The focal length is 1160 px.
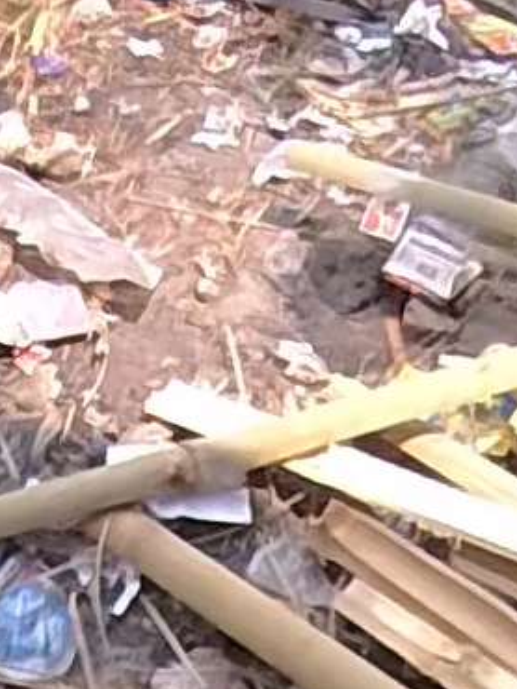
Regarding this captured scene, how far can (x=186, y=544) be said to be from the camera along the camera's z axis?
82.0 cm

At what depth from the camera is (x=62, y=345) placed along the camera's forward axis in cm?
94.9

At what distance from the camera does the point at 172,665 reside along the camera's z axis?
0.786m

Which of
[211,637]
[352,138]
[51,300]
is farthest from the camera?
[352,138]

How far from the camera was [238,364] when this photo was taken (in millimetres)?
964

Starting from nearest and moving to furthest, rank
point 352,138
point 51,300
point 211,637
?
1. point 211,637
2. point 51,300
3. point 352,138

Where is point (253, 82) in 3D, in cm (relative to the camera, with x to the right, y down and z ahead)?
(-0.5, -27.8, 122.9)

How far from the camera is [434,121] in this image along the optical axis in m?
1.213

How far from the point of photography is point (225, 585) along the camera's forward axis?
0.802 metres

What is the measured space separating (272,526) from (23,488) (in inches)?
7.21

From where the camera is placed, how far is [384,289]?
1.038 m

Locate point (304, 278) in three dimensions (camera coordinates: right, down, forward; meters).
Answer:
(0.040, -0.059, 1.045)

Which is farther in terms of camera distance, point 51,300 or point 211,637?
point 51,300

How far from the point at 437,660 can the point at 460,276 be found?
387 mm

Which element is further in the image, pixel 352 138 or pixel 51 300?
pixel 352 138

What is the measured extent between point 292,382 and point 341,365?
0.063 meters

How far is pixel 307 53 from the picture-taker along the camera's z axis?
1.284m

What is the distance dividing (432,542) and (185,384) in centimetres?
23.0

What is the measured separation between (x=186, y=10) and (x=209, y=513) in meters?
0.673

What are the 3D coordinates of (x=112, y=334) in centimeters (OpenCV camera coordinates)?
(-12.4, -0.9, 98.5)

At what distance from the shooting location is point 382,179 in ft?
3.460

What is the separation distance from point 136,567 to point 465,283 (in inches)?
15.68
